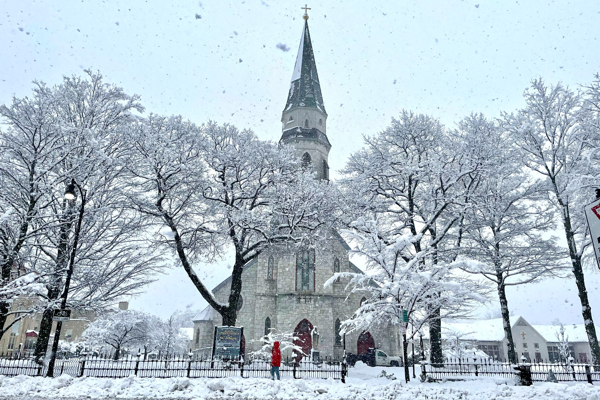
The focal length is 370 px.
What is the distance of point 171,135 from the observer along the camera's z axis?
18453 mm

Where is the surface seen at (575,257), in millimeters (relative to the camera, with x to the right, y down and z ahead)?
(12677, 2619, 17047)

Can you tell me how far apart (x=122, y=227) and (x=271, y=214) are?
740cm

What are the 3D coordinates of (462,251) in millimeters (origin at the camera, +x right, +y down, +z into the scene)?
(8614, 2718, 19703)

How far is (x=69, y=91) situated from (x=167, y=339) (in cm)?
3177

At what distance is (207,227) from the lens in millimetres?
20531

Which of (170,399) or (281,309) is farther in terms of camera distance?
(281,309)

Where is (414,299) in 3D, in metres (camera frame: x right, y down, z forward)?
(4.06, 3.53, 13.13)

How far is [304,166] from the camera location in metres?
32.4

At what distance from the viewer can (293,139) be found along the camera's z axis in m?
33.5

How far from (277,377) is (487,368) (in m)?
13.8

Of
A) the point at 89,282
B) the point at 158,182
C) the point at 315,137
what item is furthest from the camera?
the point at 315,137

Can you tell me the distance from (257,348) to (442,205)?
16.7 m

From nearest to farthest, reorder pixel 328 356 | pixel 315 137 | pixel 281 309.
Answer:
1. pixel 328 356
2. pixel 281 309
3. pixel 315 137

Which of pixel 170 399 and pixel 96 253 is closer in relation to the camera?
pixel 170 399

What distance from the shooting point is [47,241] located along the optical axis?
17062 millimetres

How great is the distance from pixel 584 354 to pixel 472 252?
54191 millimetres

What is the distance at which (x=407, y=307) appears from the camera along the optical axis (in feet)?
44.1

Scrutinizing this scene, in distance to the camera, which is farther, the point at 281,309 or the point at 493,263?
the point at 281,309

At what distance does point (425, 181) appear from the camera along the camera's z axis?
20.2 metres

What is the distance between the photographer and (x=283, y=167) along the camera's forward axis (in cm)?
2136

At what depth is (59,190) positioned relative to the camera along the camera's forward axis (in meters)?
15.1

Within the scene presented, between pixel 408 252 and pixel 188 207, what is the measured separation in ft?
38.6
